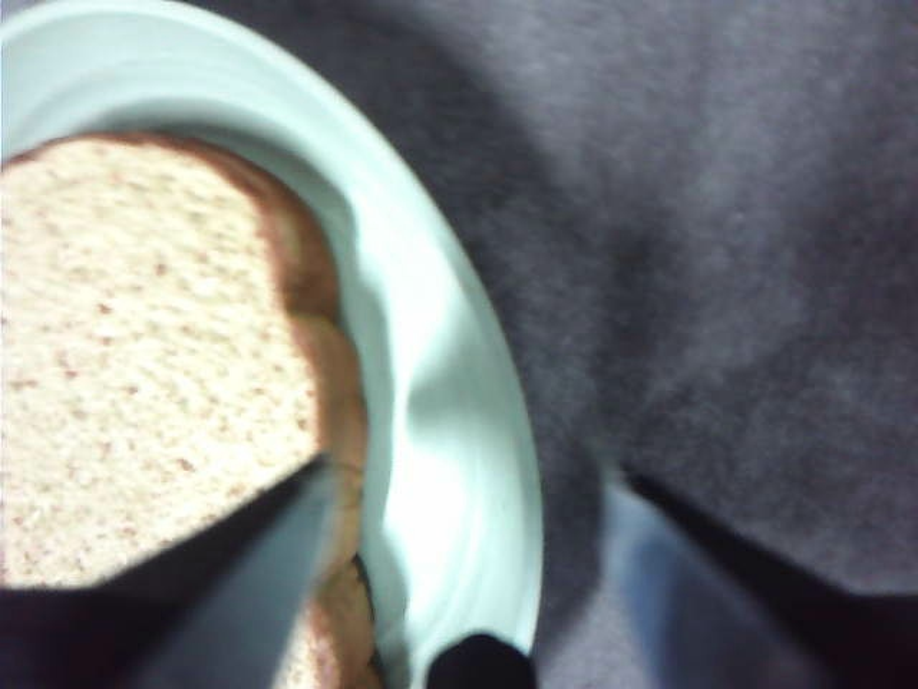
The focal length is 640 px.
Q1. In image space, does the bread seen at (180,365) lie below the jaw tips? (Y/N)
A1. N

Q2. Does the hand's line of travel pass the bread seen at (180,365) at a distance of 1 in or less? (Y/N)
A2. N

